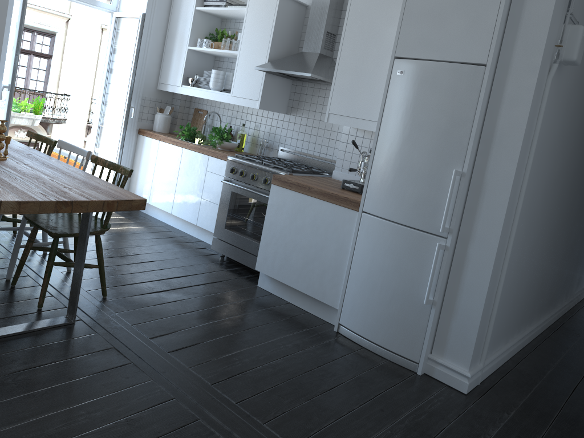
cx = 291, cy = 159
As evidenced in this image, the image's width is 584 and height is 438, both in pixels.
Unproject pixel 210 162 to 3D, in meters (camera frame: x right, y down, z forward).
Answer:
(-0.76, 0.03, 4.68)

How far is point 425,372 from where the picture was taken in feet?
9.65

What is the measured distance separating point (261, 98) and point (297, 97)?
39 cm

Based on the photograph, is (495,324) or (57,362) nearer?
(57,362)

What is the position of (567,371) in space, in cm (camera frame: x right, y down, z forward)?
(186, 143, 338)

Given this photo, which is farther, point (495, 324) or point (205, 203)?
point (205, 203)

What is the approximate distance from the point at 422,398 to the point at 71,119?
12693 mm

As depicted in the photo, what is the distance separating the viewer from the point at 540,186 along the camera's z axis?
318cm

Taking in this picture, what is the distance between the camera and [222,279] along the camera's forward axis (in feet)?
12.6

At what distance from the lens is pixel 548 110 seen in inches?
116

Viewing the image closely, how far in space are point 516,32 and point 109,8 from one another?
4265 mm

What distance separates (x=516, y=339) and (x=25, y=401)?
9.85 feet

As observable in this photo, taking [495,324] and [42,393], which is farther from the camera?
[495,324]

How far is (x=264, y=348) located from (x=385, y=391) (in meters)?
0.70

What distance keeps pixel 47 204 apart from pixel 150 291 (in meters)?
1.20

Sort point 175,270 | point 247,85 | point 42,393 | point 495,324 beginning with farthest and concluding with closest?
point 247,85, point 175,270, point 495,324, point 42,393

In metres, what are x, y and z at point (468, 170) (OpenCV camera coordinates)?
(0.99, 0.07, 2.82)

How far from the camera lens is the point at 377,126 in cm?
318

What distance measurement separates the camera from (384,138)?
10.3 feet

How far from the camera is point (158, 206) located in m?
5.15

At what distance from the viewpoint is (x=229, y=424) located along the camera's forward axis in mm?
2116

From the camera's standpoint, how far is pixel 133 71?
515 cm

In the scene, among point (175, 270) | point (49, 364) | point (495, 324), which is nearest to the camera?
point (49, 364)
